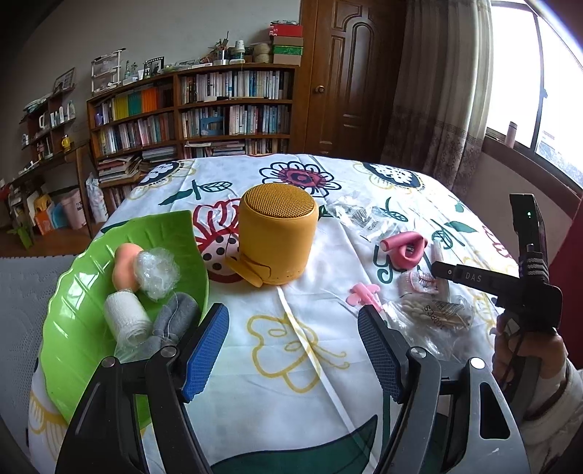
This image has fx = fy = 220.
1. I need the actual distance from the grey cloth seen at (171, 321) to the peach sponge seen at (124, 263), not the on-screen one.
9.3 cm.
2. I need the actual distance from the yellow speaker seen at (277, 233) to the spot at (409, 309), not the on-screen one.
15.9 cm.
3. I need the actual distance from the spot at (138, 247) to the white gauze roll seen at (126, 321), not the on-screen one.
9.2 cm.
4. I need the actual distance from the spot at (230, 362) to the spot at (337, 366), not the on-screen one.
8.6 cm.
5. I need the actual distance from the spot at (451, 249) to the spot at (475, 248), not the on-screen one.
7.1 cm.
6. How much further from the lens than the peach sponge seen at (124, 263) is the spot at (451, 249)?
12.1 cm.
